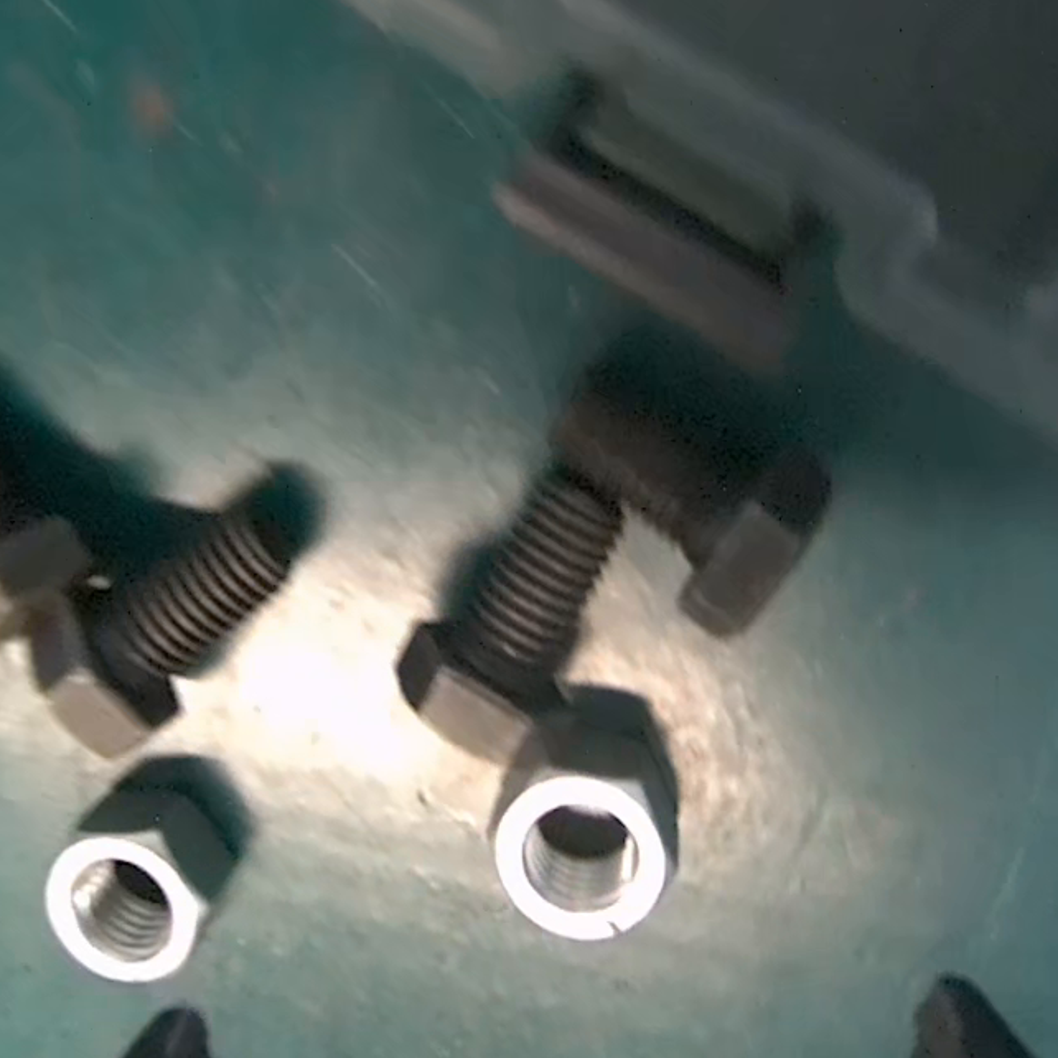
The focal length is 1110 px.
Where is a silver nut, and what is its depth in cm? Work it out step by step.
Position in the image: (587, 826)
Edges: (547, 931), (625, 737)
Apparent size = sqrt((625 - 547)^2 + (931 - 737)^2) = 209 px
Real size ≈ 2.7 cm
Depth = focal length * real size / apparent size = 1110 * 2.7 / 209 = 14.3 cm
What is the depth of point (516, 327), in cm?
14.5
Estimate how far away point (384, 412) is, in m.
0.150
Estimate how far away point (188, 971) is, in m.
0.177
